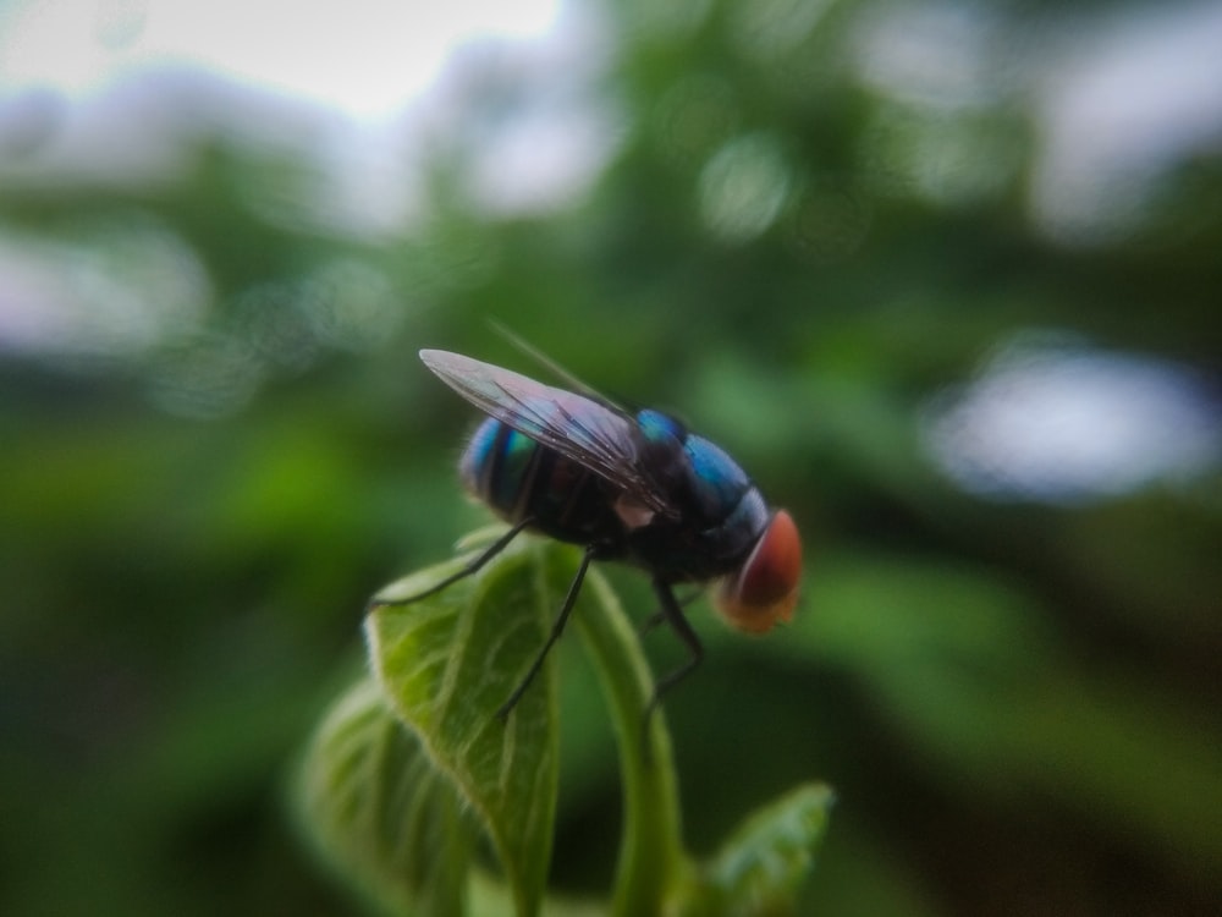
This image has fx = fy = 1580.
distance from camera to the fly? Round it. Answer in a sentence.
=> From the viewpoint of this photo, the fly is 4 centimetres away.
